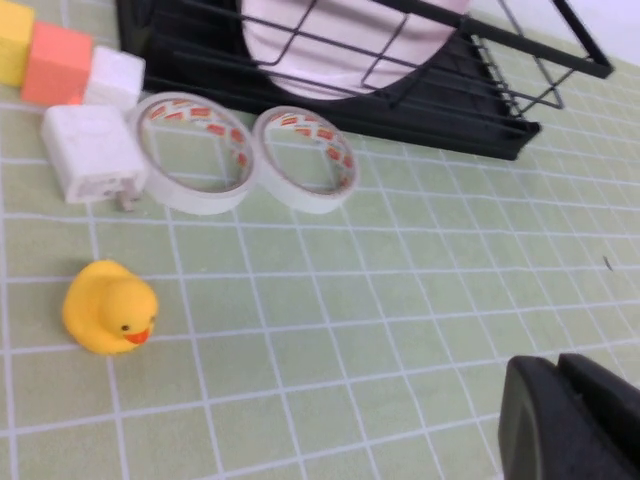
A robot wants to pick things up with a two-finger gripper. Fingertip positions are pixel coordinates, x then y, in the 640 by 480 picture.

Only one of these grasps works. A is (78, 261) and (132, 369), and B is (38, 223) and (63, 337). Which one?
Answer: A

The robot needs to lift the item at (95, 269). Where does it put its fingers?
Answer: [[64, 270], [150, 358]]

